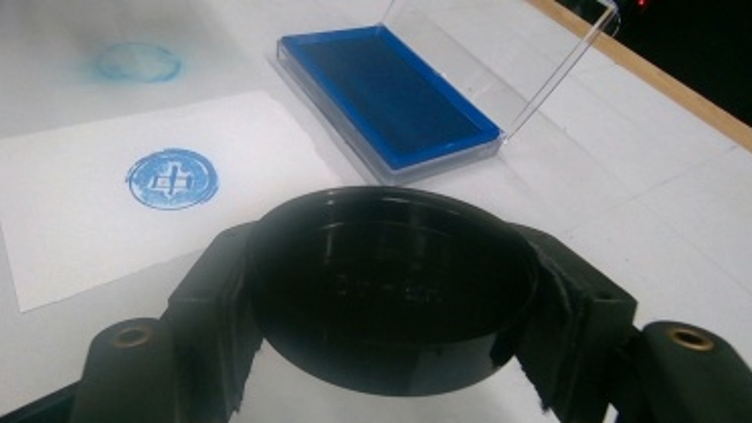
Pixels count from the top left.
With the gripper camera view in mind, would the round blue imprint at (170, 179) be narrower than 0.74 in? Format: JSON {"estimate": false}
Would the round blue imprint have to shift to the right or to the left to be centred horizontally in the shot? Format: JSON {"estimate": "right"}
